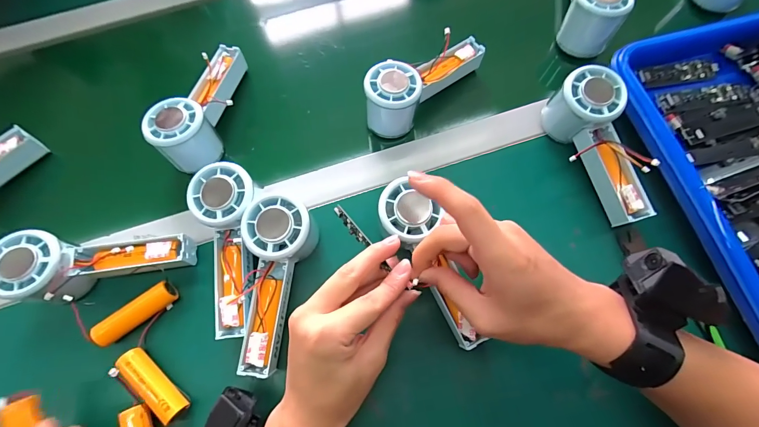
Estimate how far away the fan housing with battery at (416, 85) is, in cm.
37.8
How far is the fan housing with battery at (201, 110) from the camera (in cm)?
37.5
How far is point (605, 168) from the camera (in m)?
0.30
